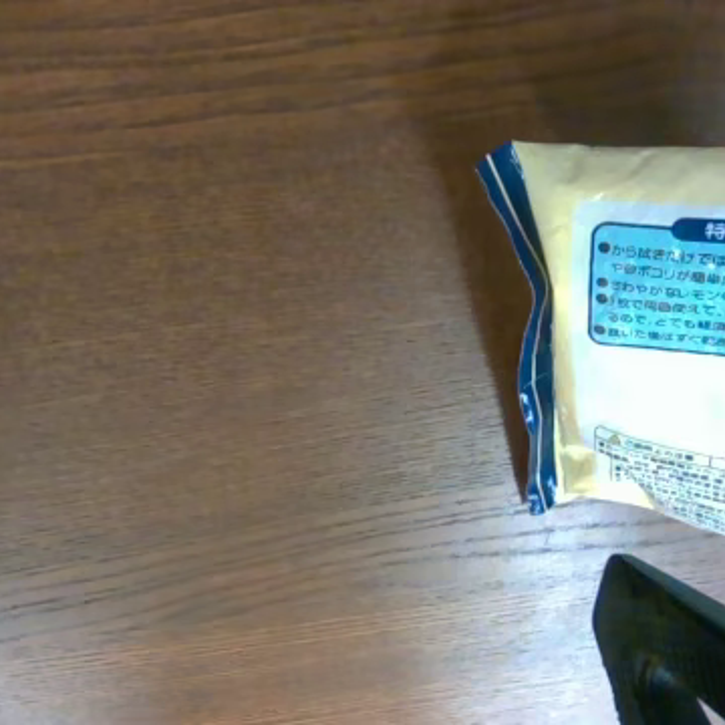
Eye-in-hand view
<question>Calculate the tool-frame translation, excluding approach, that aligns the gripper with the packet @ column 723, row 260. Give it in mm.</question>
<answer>right: 105 mm, then up: 27 mm</answer>
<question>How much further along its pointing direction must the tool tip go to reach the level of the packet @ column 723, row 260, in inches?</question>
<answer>about 3.0 in</answer>
